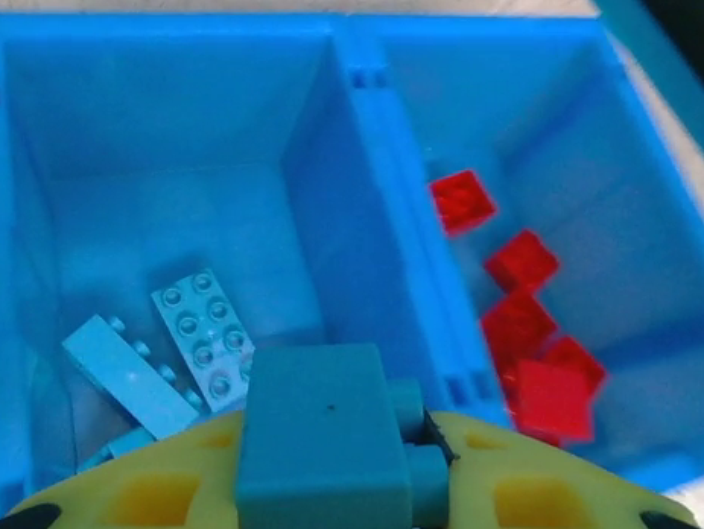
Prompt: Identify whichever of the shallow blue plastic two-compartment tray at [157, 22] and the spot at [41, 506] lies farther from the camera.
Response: the shallow blue plastic two-compartment tray at [157, 22]

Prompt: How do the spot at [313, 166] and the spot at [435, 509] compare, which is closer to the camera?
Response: the spot at [435, 509]

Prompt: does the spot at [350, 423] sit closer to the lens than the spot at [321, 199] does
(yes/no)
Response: yes

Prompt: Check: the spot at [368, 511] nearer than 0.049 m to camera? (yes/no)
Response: no

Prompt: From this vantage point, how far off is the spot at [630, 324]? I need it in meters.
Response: around 0.323 m

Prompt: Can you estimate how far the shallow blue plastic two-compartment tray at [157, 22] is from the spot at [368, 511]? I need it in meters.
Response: around 0.225 m

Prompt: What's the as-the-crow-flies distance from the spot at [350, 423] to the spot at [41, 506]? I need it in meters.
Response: around 0.034 m

